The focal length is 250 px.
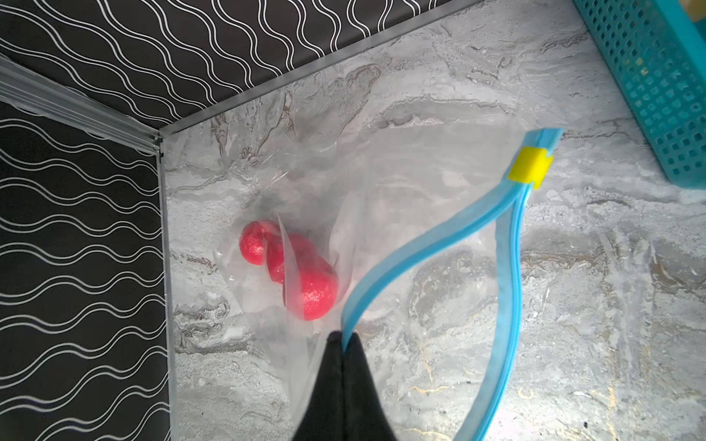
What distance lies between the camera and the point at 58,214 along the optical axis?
35.2 cm

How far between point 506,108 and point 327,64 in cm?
27.7

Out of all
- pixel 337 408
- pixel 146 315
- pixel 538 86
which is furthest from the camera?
pixel 146 315

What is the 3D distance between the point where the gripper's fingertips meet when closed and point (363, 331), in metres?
0.246

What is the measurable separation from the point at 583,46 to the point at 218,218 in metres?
0.552

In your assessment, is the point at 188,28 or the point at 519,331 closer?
the point at 519,331

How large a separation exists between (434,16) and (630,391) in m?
0.486

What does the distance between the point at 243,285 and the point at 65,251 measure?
0.248m

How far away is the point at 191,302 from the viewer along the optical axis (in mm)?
392

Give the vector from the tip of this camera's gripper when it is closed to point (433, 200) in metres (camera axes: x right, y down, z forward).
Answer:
(0.114, -0.058, 0.228)

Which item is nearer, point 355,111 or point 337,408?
point 337,408

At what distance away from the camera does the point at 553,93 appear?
30.5cm

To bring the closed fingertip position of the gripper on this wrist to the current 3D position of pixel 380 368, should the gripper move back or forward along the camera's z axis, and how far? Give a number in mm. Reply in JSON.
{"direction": "forward", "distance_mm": 213}

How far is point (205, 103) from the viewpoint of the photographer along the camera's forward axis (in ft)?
1.536

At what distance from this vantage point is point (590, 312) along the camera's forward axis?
0.263 metres

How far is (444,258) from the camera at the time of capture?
30.8 centimetres

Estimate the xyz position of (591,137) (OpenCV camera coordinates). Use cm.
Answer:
(28.5, -7.4, 28.7)

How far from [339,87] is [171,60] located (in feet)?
0.854

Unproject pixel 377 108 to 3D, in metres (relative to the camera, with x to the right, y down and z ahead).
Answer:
(0.044, -0.134, 0.362)

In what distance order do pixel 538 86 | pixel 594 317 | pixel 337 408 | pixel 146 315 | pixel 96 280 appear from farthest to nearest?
pixel 146 315 > pixel 96 280 > pixel 538 86 > pixel 594 317 > pixel 337 408

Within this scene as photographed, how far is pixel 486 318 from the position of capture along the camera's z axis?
28.6cm

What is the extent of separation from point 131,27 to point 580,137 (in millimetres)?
579

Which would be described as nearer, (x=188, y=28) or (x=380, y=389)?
(x=380, y=389)

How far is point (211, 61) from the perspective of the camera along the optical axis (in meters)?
0.394

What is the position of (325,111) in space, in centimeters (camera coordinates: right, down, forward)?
(-3.3, -13.8, 38.3)

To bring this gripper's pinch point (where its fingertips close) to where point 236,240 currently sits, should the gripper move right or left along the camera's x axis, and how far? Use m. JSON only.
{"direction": "left", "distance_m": 0.174}

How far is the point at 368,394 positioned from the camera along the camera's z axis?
6.5 cm
